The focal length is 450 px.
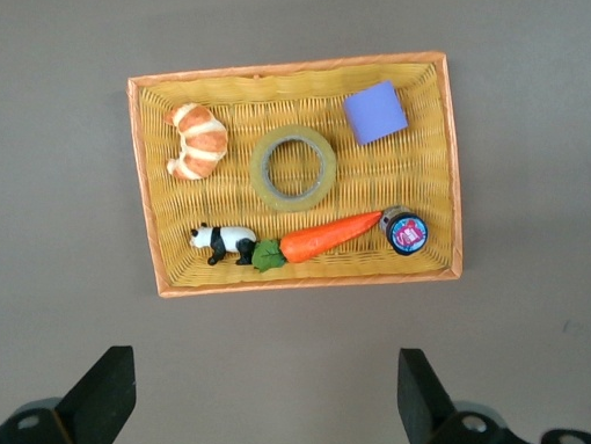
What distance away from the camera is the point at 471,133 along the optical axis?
23.90 inches

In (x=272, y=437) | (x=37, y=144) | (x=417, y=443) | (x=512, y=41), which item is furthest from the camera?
(x=272, y=437)

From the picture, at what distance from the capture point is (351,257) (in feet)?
2.035

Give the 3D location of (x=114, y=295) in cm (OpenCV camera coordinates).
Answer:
(-26.5, 10.6, 65.7)

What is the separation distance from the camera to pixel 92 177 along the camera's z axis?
63.3 cm

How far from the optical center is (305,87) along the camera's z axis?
58.0 centimetres

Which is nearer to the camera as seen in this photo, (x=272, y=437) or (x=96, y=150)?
(x=96, y=150)

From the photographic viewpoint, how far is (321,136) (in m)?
0.565

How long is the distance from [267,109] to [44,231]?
36.7 cm

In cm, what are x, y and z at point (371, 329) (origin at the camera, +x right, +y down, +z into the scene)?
(10.9, 15.4, 65.2)

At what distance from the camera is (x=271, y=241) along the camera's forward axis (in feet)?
2.013

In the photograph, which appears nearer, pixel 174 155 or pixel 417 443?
pixel 417 443

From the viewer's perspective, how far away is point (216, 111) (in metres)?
0.613

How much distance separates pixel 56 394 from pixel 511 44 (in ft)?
2.704

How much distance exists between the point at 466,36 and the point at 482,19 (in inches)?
1.20

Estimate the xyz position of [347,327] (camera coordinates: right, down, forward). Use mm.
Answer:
(74, 151, 653)

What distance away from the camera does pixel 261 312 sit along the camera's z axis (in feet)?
2.146

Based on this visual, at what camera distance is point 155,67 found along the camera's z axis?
1.995 feet

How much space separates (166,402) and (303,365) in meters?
0.214

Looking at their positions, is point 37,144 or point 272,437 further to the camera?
point 272,437

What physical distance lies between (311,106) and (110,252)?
1.162ft

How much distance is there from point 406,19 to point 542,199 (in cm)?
31.0

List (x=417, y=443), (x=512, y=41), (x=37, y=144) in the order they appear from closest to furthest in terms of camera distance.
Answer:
(x=417, y=443), (x=512, y=41), (x=37, y=144)
